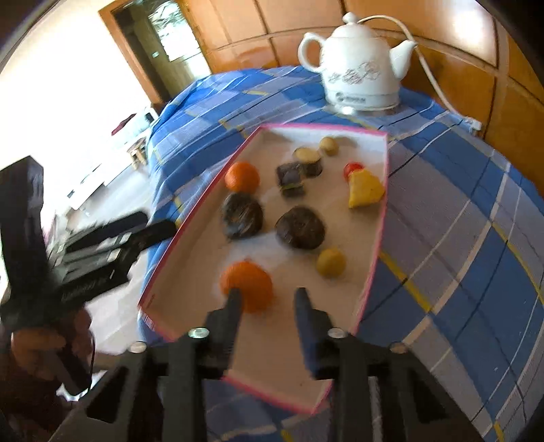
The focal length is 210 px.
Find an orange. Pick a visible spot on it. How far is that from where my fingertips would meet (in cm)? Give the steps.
Where the fingertips would meet: at (269, 295), depth ≈ 12.9 cm
Orange: at (242, 175), depth ≈ 22.6 cm
Forward = object depth - fingertip depth = 22.6 - 12.9 = 9.7 cm
Right of the fingertips ≈ -2.9 cm
Down from the fingertips ≈ -10.6 cm
Distance = √(forward² + right² + down²) = √(9.7² + (-2.9)² + (-10.6)²) = 14.7 cm
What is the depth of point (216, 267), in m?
0.208
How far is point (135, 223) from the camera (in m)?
0.186
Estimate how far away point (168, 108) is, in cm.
63.2
